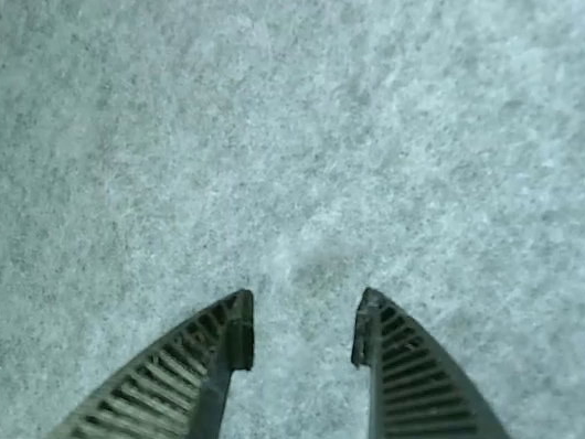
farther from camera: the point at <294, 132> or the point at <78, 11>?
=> point at <78, 11>
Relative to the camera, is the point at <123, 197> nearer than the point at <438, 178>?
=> no
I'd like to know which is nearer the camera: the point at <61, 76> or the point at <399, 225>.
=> point at <399, 225>
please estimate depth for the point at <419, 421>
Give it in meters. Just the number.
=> 0.087
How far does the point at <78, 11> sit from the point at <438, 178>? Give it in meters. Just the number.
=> 0.167
